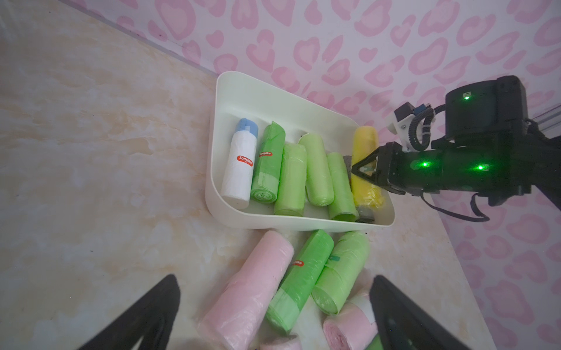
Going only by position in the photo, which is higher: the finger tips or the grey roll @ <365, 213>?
the grey roll @ <365, 213>

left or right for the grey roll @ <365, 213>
right

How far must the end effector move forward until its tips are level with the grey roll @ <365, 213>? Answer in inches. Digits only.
9.8

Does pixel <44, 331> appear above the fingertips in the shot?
no

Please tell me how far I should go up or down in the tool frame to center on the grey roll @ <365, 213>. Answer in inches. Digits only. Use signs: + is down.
5.9

